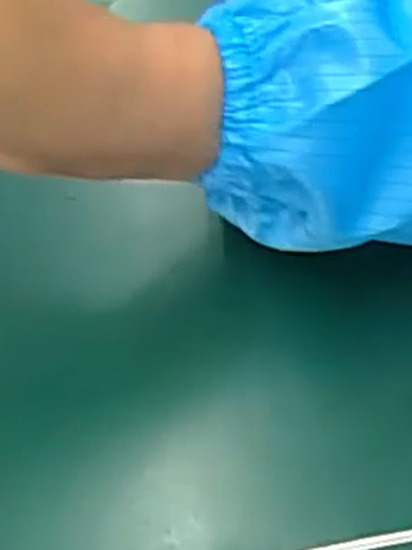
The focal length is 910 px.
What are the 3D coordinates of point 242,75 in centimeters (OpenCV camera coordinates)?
(1.1, -6.3, 28.1)

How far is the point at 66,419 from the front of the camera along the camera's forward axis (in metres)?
0.406

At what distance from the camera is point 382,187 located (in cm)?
29.4

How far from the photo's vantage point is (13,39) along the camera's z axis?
235mm

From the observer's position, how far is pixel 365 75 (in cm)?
27.0

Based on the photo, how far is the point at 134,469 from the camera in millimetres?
404

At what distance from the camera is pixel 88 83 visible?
0.255 meters

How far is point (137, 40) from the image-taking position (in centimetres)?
27.2

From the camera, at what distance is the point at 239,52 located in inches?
11.10

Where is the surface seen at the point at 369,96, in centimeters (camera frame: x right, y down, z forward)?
(5.1, -5.5, 27.3)

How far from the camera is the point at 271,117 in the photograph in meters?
0.279

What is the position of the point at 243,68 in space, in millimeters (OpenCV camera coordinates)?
(12, -65, 280)
